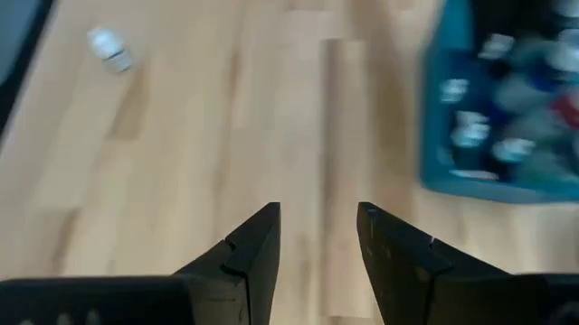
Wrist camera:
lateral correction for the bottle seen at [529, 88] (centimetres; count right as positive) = +18.1
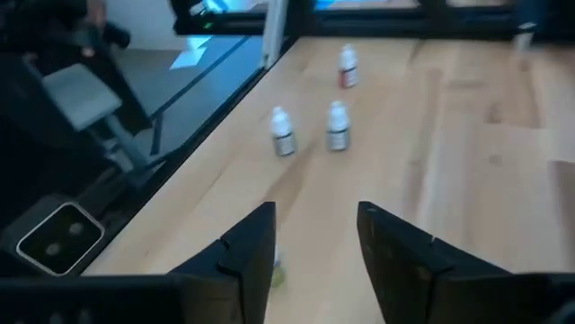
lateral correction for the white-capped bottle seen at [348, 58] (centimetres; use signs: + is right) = +5.2
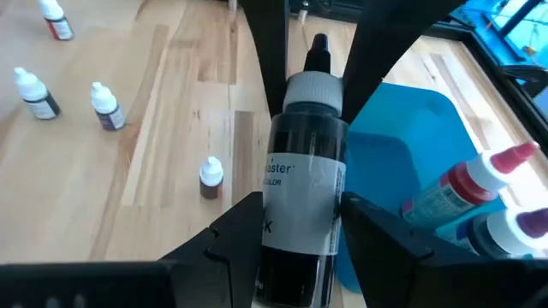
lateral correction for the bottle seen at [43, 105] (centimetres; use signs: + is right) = -21.2
